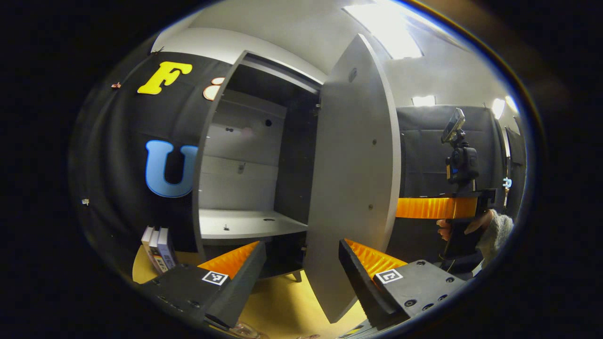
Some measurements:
What's the depth to the surface at (204, 96)? Reply in plain English.
Answer: Approximately 0.631 m.
What's the depth to the surface at (244, 153)? Reply in plain English.
Answer: Approximately 0.636 m.
What's the depth to the surface at (217, 222)? Reply in plain English.
Answer: Approximately 0.390 m.
What's the depth to the surface at (181, 241)? Reply in plain English.
Answer: Approximately 0.528 m.
What's the depth to the surface at (285, 257)? Reply in plain English.
Answer: Approximately 0.512 m.
What's the depth to the surface at (248, 185)? Reply in plain English.
Answer: Approximately 0.646 m.
What depth would a depth sensor at the camera report for the surface at (421, 175)? Reply in plain English.
Answer: Depth: 1.126 m.
How far apart, point to point, are the surface at (181, 241) and the surface at (285, 257)? Reply in plain English.
Answer: It's about 0.570 m.
